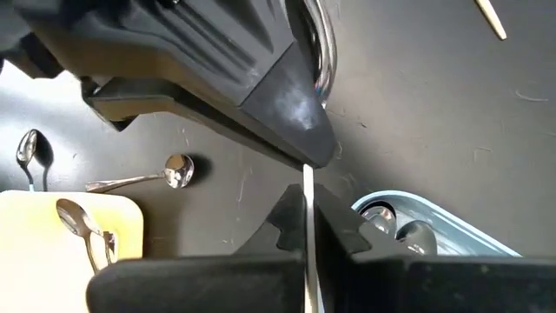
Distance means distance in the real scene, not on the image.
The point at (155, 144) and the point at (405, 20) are twenty-nine centimetres apart.
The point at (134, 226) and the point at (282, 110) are thirty centimetres apart.
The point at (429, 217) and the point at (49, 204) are forty centimetres apart.
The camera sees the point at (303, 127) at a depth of nine centimetres.
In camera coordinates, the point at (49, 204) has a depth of thirty-three centimetres.
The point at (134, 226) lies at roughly thirty-two centimetres from the camera.
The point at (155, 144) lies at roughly thirty-three centimetres from the camera.
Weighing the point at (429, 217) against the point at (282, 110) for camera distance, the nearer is the point at (282, 110).
